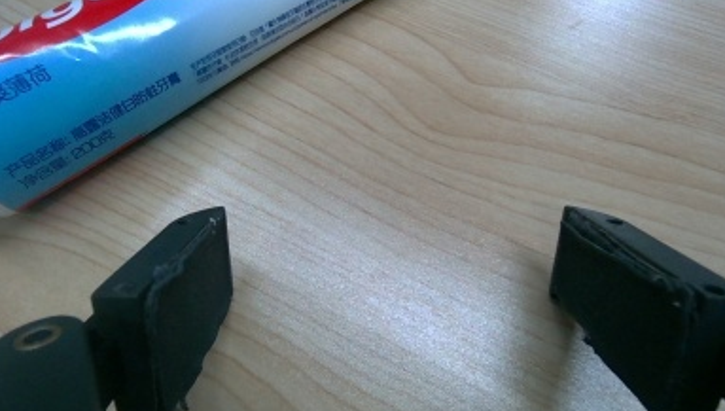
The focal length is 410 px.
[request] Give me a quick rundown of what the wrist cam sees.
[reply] Two dark gripper fingers are open over a light wood-grain surface, one on each side of the frame. A shiny blue tube with Chinese text and a red area with white letters lies at the top left, partly cut off by the frame.
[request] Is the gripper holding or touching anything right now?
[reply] No, the jaws are open with nothing between them.
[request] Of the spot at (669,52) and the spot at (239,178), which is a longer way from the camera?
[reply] the spot at (669,52)
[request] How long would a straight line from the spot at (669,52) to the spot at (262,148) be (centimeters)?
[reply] around 14.4 cm
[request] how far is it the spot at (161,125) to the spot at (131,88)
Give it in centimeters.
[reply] around 2.5 cm
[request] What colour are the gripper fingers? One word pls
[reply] Black
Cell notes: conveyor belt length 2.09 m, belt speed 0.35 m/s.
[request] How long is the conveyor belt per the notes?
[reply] 2.09 m
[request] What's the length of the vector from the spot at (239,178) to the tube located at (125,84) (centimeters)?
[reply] around 3.7 cm
